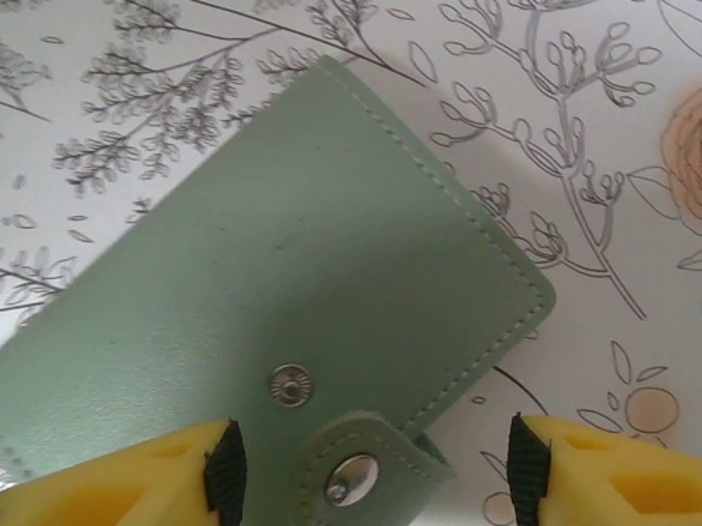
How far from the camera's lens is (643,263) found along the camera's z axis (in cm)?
13.0

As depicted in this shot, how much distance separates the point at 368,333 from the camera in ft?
0.361

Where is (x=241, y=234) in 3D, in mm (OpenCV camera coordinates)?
(-22, -6, 112)

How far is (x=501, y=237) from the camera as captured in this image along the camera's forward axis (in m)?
0.112

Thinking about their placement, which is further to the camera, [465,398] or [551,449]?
[465,398]

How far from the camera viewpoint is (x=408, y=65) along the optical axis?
0.132m

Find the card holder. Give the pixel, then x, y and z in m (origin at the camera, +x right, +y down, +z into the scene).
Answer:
[282, 305], at (-0.013, 0.008, 0.111)

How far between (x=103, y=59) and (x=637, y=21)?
133 mm

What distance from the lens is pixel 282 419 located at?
0.360 feet

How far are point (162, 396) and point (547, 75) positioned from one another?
114mm

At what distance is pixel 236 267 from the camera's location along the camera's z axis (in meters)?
0.112

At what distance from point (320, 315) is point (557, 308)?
2.31 inches

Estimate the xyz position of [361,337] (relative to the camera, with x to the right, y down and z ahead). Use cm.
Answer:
(0.2, 1.5, 11.0)

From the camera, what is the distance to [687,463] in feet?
0.233

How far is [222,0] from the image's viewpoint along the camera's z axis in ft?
0.437

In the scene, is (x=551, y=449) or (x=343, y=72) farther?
(x=343, y=72)
